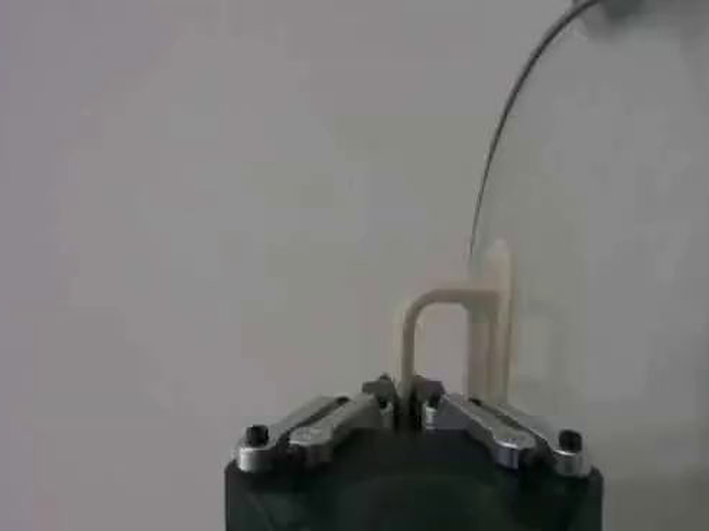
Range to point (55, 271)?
The depth is 67.5 centimeters.
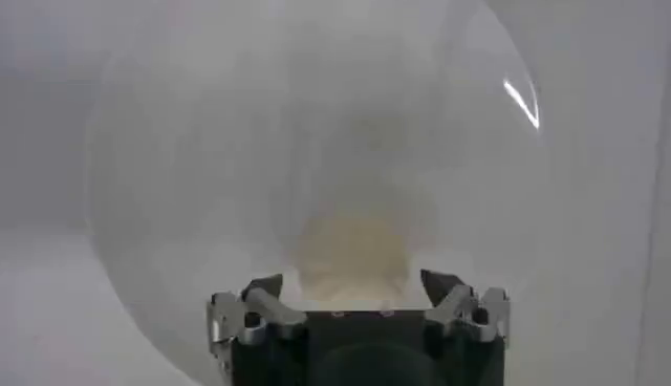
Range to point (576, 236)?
The depth is 30.0 centimeters.
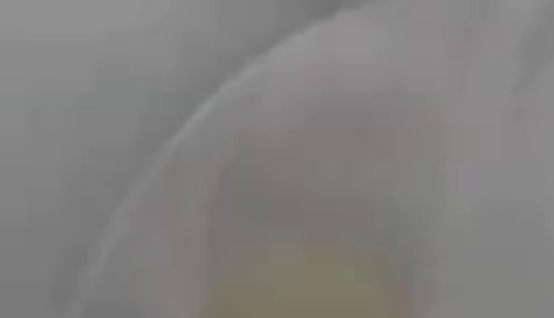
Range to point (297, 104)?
The depth is 22.7 centimeters.
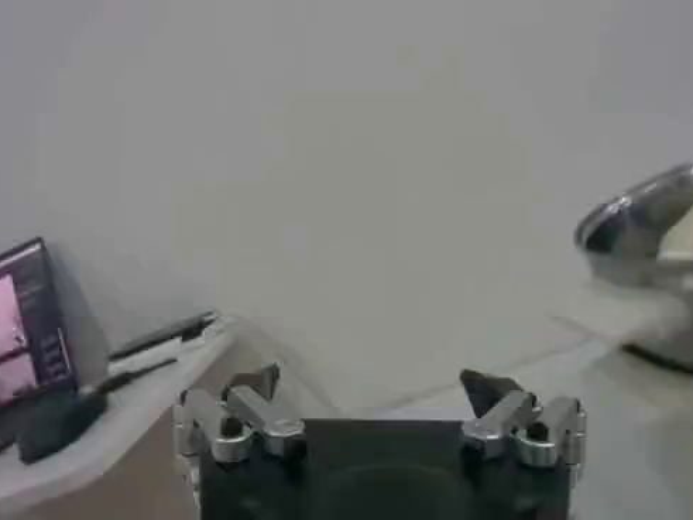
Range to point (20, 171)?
The depth is 75.1 centimeters.
